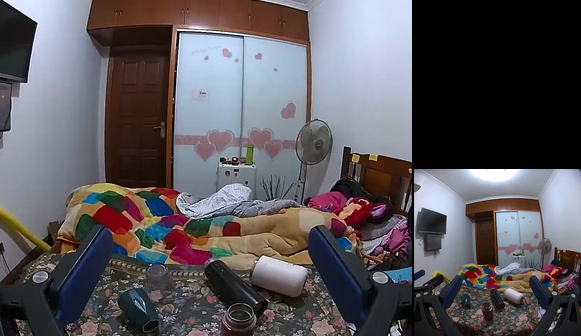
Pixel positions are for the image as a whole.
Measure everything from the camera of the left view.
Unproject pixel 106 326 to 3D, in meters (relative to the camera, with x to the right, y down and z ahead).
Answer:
(-0.219, 0.347, 0.389)

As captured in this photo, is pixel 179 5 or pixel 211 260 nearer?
pixel 211 260

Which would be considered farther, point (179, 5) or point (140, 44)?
point (140, 44)

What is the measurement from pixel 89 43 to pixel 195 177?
77.60 inches

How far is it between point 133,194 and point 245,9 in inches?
88.67

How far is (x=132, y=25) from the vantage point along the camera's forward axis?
206.5 centimetres

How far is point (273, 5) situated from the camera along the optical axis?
7.013 ft

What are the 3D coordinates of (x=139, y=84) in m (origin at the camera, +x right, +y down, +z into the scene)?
(-0.853, -1.059, 2.783)

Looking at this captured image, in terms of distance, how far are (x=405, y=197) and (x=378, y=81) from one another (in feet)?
2.759

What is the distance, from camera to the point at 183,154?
2.395 m

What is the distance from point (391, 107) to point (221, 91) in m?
1.626

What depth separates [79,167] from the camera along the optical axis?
2290 millimetres

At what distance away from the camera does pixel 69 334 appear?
375 mm

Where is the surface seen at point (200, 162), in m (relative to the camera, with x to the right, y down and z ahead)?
(-0.049, -0.063, 2.417)

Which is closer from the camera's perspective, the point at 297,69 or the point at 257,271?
the point at 257,271

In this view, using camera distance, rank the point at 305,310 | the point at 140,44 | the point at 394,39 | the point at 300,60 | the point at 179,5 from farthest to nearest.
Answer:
the point at 140,44 > the point at 300,60 > the point at 179,5 > the point at 394,39 > the point at 305,310

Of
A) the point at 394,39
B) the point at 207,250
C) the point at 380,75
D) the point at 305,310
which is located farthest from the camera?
the point at 380,75

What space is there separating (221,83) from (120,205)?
172.8 centimetres

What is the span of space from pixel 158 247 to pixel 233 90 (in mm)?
1843

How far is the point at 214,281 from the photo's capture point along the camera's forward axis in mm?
537

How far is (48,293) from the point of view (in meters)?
0.066

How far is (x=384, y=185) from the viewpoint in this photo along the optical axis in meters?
1.222

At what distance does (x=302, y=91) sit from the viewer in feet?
7.729
